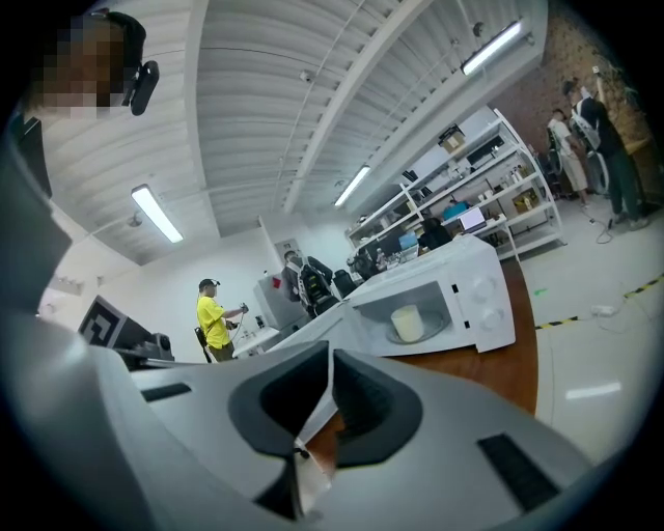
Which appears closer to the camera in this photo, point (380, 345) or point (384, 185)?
point (380, 345)

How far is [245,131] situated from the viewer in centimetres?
129.4

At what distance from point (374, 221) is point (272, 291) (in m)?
2.714

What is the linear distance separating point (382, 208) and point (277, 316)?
2.758m

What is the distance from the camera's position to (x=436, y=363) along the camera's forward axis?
33.0cm

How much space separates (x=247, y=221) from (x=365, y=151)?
9.160ft

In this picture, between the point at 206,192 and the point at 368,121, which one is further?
the point at 368,121

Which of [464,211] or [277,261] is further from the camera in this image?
[277,261]

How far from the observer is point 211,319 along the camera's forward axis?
1585 mm

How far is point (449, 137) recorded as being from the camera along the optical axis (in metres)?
1.615

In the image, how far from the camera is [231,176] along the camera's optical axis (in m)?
1.807

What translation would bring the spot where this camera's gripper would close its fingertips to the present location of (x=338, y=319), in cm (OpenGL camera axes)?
(2.6, -11.4, -34.5)

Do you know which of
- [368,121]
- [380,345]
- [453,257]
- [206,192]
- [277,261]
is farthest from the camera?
[277,261]

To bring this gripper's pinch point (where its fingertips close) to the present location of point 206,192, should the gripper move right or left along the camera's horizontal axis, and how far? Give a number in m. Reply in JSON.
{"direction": "left", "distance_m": 1.520}

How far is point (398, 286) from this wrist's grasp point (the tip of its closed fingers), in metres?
0.312

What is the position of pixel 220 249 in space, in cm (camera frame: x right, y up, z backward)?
(-215.0, 28.3, -263.9)

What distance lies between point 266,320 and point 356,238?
2848 millimetres

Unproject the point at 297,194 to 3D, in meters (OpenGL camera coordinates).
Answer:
(-0.646, 1.287, -2.716)

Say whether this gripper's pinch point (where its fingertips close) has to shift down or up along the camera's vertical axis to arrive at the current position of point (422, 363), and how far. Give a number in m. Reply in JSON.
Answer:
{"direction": "down", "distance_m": 0.225}

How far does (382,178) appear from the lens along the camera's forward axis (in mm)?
3250

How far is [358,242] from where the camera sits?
396.6cm

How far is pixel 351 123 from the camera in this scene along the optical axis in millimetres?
1840

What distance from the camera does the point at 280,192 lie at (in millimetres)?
2727

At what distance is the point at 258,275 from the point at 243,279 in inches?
11.91

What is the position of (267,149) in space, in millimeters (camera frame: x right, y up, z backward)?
(-853, 1500, -1702)

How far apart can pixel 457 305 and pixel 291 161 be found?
262.9 cm

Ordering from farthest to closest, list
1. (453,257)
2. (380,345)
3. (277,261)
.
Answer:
(277,261) > (380,345) > (453,257)
